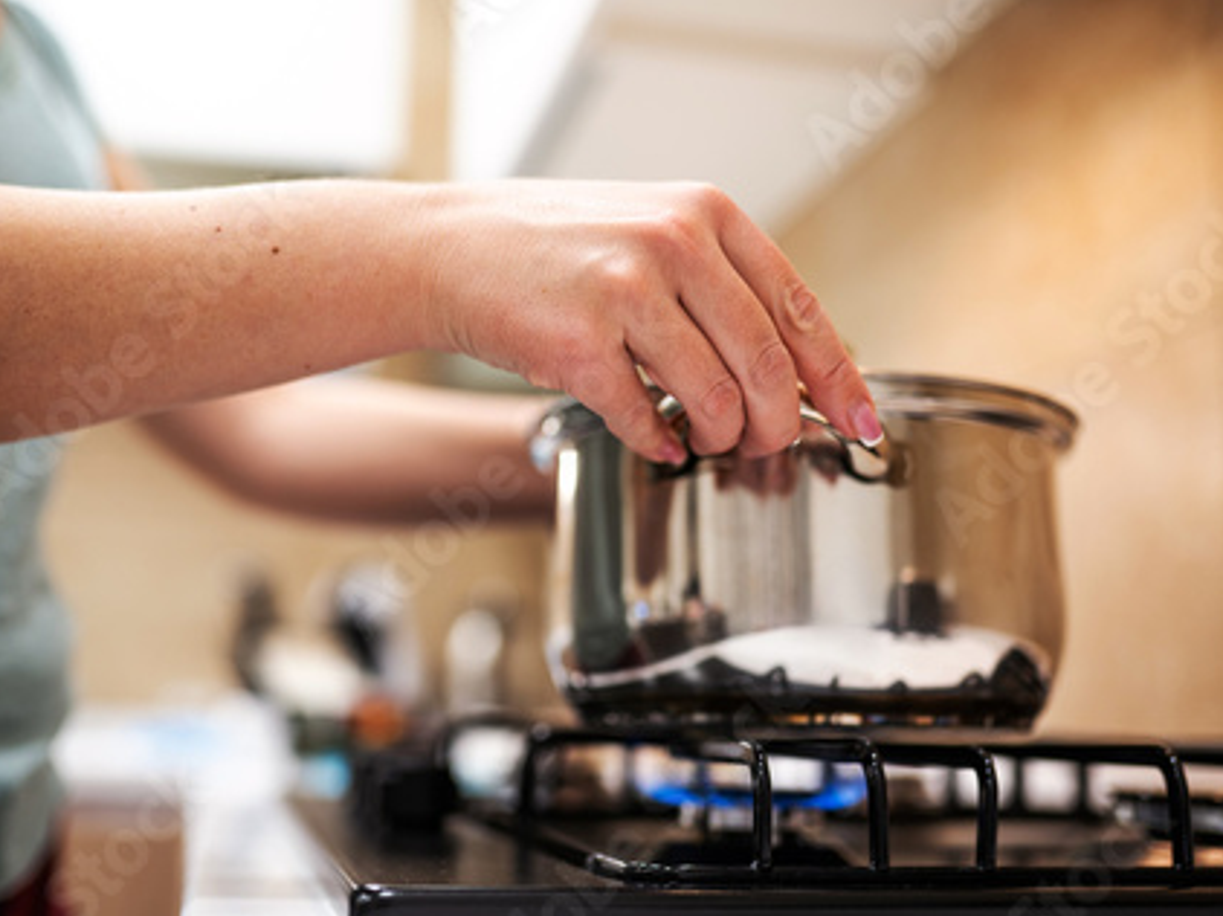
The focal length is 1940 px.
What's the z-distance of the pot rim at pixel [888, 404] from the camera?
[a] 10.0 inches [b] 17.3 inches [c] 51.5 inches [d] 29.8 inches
d
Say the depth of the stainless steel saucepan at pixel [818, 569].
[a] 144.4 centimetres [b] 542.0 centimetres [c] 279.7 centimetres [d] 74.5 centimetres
d
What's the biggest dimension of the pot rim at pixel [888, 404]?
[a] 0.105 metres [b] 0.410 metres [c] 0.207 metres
c
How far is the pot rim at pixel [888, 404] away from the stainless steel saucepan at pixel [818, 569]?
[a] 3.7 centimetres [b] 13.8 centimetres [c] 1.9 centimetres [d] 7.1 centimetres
d
